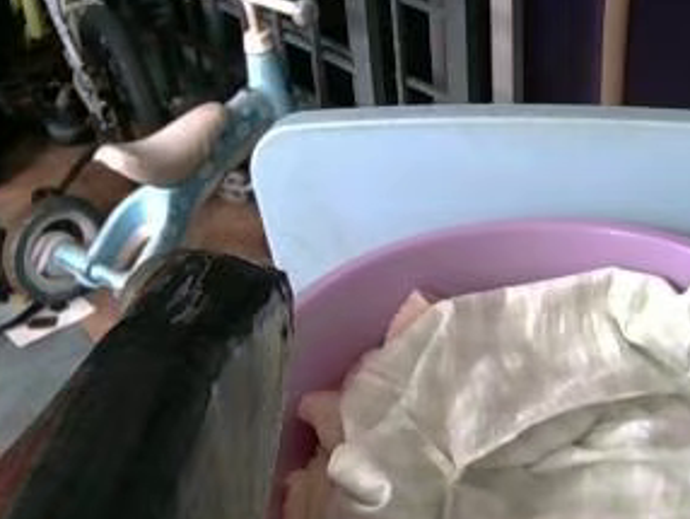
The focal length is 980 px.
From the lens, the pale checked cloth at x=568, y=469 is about 19.7 inches away.
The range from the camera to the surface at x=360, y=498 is 18.8 inches.
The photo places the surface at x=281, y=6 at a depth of 58.4 inches.
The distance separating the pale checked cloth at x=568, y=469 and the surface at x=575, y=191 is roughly 7.5 inches.
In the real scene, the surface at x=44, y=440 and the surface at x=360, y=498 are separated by 16.6 inches, point to point.
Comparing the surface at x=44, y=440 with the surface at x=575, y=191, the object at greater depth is the surface at x=575, y=191.
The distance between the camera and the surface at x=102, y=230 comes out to 61.6 inches.
